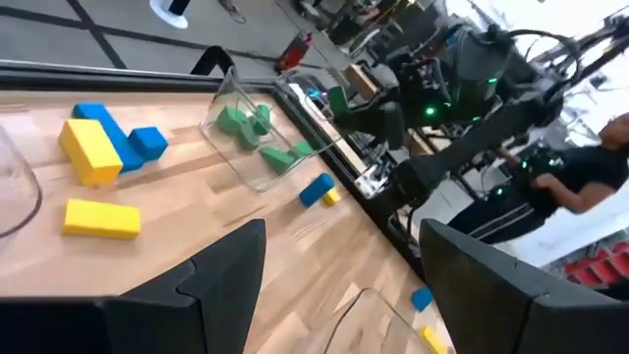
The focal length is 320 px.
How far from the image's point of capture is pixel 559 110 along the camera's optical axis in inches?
21.97

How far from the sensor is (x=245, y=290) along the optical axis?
0.084 meters

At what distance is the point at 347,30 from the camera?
515.9 cm

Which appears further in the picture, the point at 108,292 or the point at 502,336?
the point at 108,292

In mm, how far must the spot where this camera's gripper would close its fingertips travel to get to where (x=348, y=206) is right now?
558

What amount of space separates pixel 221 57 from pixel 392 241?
0.512 meters

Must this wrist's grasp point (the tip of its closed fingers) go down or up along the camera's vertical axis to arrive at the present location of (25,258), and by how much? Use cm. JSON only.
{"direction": "down", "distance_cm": 4.2}

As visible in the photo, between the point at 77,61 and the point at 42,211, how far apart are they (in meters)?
1.726

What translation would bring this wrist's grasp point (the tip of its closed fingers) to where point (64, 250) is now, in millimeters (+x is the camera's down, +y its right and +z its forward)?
(41, -224, 157)

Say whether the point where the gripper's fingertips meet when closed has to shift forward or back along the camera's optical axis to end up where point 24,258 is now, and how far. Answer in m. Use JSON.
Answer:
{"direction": "forward", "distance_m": 0.136}

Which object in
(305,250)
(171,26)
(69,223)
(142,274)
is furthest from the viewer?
(171,26)

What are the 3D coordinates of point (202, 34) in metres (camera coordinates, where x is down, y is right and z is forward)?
(-1.240, -0.973, 2.710)

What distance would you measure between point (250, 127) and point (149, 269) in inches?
9.81

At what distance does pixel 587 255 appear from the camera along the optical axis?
4451 millimetres

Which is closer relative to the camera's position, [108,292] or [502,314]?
[502,314]

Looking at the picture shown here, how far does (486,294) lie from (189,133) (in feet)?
1.523

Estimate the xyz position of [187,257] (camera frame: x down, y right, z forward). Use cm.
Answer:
(8.3, -14.0, 34.3)

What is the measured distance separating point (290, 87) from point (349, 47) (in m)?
4.946

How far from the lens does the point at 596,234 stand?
4.330 meters

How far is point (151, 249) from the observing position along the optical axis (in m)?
0.320

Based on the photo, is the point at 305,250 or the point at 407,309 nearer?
the point at 305,250

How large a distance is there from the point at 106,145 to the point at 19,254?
4.83 inches

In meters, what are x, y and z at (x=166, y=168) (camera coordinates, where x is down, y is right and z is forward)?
(-0.014, -0.188, 0.397)

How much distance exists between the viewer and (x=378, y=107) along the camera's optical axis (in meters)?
0.449

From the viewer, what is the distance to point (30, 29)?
149.8 cm

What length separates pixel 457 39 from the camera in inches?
14.39

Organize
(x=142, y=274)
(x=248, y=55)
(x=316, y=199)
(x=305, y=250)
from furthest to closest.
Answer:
(x=248, y=55), (x=316, y=199), (x=305, y=250), (x=142, y=274)
